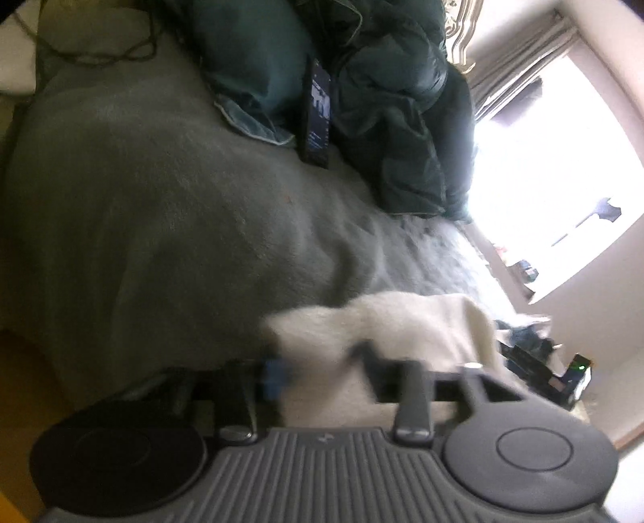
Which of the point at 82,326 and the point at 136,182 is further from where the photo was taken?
the point at 136,182

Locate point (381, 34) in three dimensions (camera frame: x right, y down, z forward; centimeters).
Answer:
(8.5, -35.3, 32.8)

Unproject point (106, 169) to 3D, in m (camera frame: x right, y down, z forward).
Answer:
(-0.118, -0.058, 0.125)

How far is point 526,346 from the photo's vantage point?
27.33 inches

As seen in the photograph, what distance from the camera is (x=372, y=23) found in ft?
1.061

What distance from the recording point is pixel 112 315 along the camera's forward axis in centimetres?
10.9

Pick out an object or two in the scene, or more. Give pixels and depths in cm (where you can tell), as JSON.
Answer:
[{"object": "bright window", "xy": [564, 161]}, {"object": "cream-white garment", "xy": [411, 322]}, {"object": "dark printed card", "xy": [318, 109]}, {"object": "black box", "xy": [575, 379]}, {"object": "grey blanket", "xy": [161, 209], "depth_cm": 13.9}]

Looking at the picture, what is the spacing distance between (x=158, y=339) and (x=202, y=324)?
24 millimetres

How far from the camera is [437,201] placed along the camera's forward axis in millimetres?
470

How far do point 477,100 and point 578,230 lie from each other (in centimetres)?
172.2

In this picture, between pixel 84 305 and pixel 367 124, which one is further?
pixel 367 124

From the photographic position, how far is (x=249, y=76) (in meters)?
0.253

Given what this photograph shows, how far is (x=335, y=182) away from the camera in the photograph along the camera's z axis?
1.193 ft

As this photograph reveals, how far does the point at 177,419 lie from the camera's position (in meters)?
0.063

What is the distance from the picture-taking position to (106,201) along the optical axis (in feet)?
0.395

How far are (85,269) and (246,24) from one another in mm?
299

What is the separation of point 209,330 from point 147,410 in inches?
2.97

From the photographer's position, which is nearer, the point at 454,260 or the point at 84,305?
the point at 84,305
